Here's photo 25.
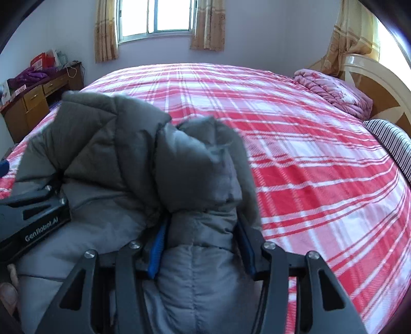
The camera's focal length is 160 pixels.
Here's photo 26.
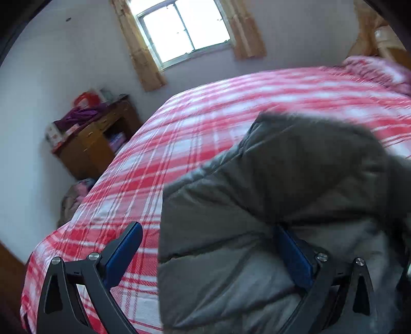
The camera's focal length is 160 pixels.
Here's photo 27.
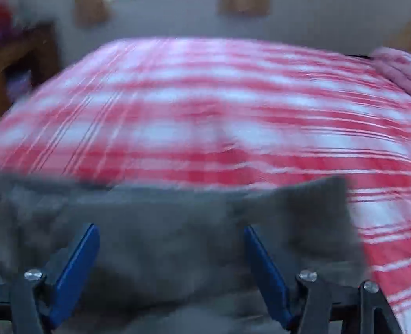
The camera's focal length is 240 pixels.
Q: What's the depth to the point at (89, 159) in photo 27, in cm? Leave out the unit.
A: 34.6
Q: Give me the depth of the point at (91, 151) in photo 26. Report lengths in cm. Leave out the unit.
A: 124.1
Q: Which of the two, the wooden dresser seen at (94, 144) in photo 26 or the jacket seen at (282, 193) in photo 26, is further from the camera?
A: wooden dresser
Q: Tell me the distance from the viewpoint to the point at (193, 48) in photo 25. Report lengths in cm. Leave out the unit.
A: 147.0
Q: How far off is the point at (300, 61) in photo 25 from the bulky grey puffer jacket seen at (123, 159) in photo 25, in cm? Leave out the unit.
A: 255.0
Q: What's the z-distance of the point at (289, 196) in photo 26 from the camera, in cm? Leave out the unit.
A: 9.5
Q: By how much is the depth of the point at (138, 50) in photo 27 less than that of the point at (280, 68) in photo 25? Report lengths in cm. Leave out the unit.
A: 64.3
